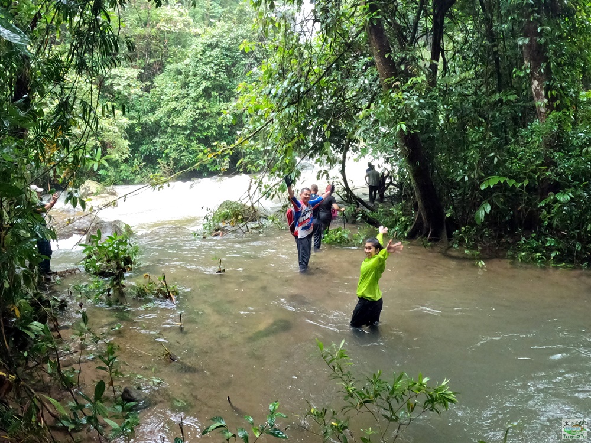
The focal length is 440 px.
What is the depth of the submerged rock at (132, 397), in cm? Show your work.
Edges: (120, 394), (147, 397)
True size: about 23.6 cm
Size in pixels = sqrt((147 - 120)^2 + (397 - 394)^2) = 27 px
Depth = focal length * true size / size in pixels = 440 * 23.6 / 27 = 384.6 cm
